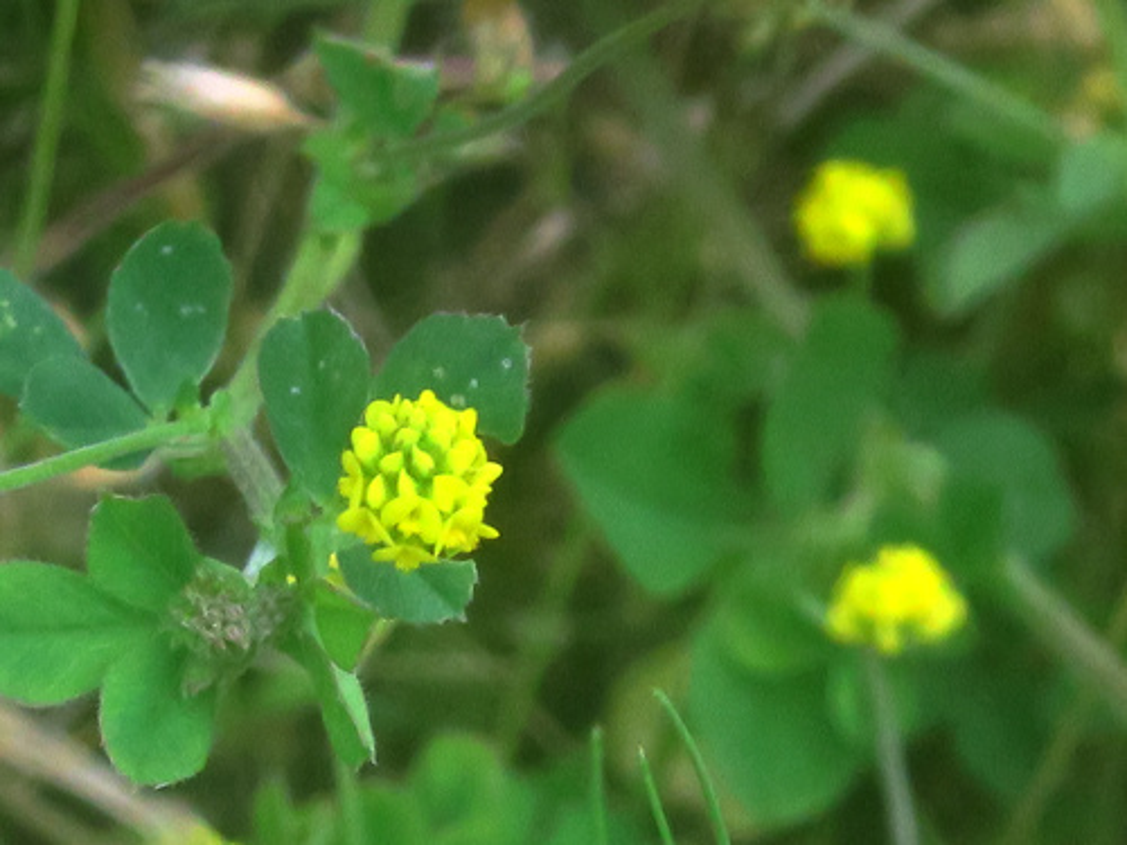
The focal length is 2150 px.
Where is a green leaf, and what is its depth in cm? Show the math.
Position in the image: (826, 399)
Edge pixels: (783, 508), (866, 303)
Size in pixels = √((866 − 783)² + (508 − 303)²) = 221 px
Actual size ≈ 1.0 cm
Distance from the camera = focal length × actual size ÷ size in pixels = 2150 × 1.0 ÷ 221 = 9.7 cm
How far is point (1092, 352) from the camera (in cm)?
10.5
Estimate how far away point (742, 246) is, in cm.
9.9
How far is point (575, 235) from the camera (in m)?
0.104
